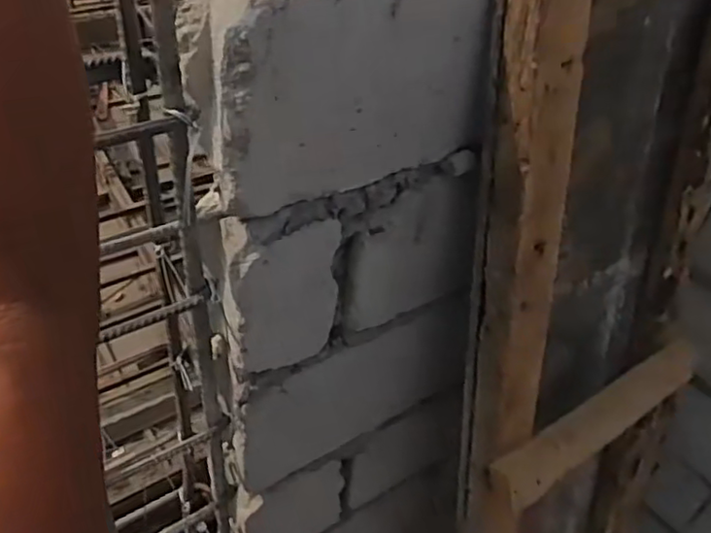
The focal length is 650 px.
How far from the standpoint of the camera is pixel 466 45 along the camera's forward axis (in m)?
0.605

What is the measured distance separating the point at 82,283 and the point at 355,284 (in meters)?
0.491

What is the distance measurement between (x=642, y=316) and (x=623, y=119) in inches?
12.55

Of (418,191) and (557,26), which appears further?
(418,191)

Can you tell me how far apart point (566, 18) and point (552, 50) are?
0.028m

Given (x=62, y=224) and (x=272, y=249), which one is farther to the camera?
(x=272, y=249)

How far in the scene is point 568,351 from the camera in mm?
907

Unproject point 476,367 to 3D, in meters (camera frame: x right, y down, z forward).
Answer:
(0.143, 0.120, 0.784)

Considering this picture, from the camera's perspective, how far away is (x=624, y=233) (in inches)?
33.59

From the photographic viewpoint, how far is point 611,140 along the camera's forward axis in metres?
0.776

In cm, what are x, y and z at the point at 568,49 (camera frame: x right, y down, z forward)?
(18.8, -19.3, 58.6)

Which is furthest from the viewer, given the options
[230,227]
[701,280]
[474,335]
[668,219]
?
[701,280]

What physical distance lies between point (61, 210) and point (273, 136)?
0.307 m

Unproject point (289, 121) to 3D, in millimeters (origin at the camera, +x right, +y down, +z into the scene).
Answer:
(-55, -121, 537)

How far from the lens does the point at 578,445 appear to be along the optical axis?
0.850m

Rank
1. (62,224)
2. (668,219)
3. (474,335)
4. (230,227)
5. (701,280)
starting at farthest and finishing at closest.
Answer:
(701,280)
(668,219)
(474,335)
(230,227)
(62,224)

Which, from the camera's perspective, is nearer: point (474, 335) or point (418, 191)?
point (418, 191)

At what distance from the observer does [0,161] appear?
0.219 meters

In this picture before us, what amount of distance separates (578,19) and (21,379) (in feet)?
1.776

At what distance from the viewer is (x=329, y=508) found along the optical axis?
985 millimetres

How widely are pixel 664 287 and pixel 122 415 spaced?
0.768 meters

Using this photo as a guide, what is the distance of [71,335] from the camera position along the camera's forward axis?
24.4 centimetres

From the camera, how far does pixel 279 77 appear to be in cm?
50.5
